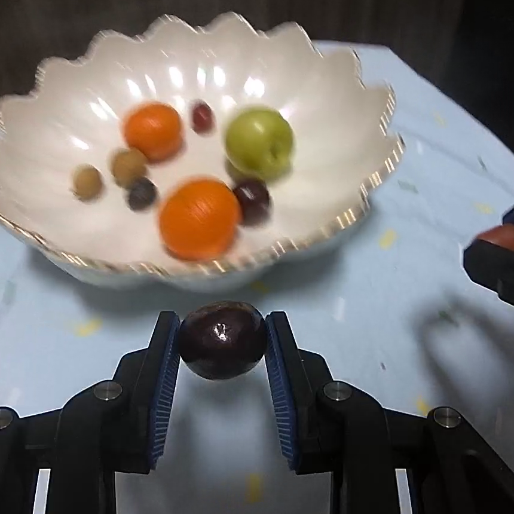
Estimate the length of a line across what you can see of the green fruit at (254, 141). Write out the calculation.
Real size ≈ 4.6 cm
Opposite edges: (224, 137), (293, 148)
Apparent size = √((293 − 224)² + (148 − 137)²) = 70 px
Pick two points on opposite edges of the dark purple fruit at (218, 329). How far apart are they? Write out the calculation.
Real size ≈ 2.4 cm
Opposite edges: (210, 304), (234, 376)
Apparent size = √((234 − 210)² + (376 − 304)²) = 76 px
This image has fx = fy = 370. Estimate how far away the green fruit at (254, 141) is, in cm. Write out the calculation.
Depth = focal length × real size / apparent size = 370 × 4.6 / 70 = 24.3 cm
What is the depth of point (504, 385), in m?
0.149
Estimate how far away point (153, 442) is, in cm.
6.6
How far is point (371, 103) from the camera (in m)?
0.229
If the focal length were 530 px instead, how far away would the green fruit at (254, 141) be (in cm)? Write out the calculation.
Depth = focal length × real size / apparent size = 530 × 4.6 / 70 = 34.8 cm
